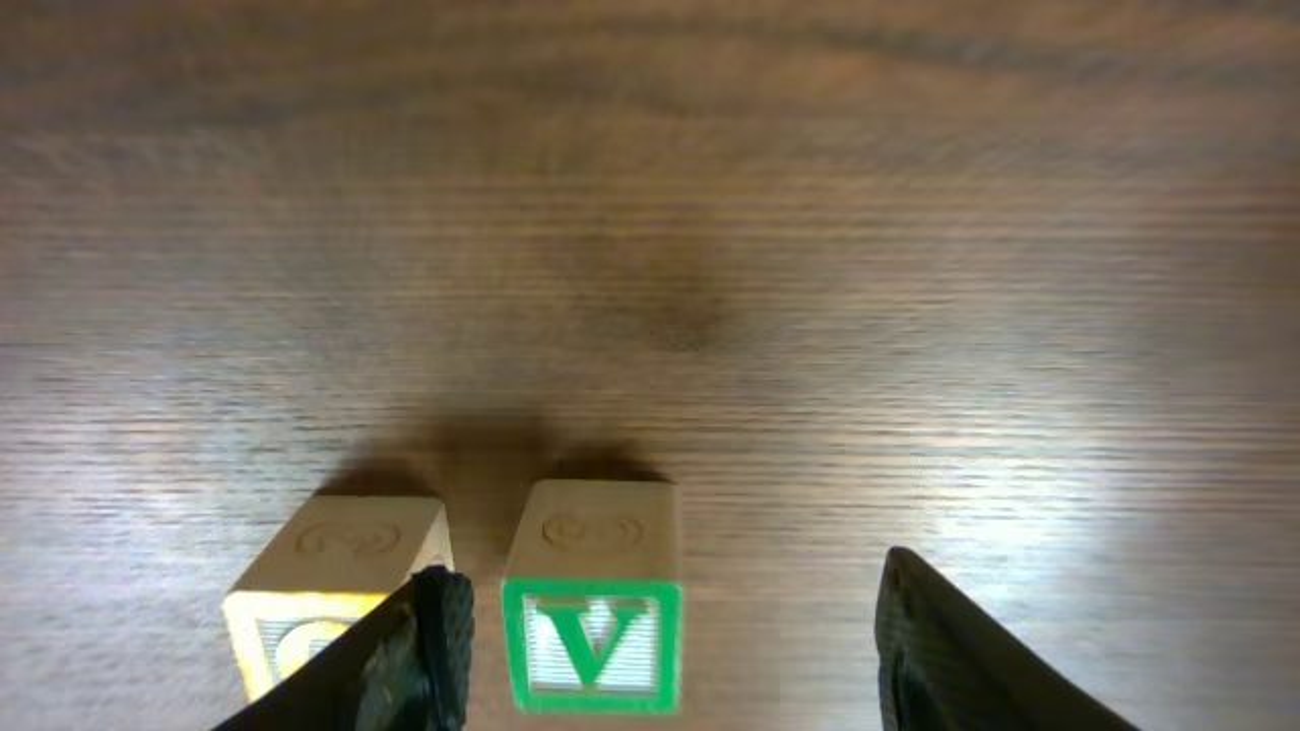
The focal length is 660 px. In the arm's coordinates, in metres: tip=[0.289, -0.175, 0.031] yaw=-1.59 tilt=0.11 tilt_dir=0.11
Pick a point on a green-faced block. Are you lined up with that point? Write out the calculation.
Green-faced block: pixel (594, 587)
Spot straight below the gripper: (650, 462)
Offset right in the image ≈ -0.009 m
Offset up in the image ≈ -0.008 m
Image right, in the arm's axes = (cos(yaw), sin(yaw)) = (cos(-1.59), sin(-1.59)) = (-0.019, -1.000)
Image up, in the arm's axes = (-sin(yaw), cos(yaw)) = (1.000, -0.019)
Move = offset right * image right + offset up * image up = -0.009 * (-0.019, -1.000) + (-0.008) * (1.000, -0.019) = (-0.008, 0.009) m
Goal = tip + move = (0.289, -0.175) + (-0.008, 0.009) = (0.281, -0.166) m
Distance to move = sqrt((-0.008)^2 + 0.009^2) = 0.012 m
Lined up (within 0.02 m)? 0.012 < 0.02, so yes
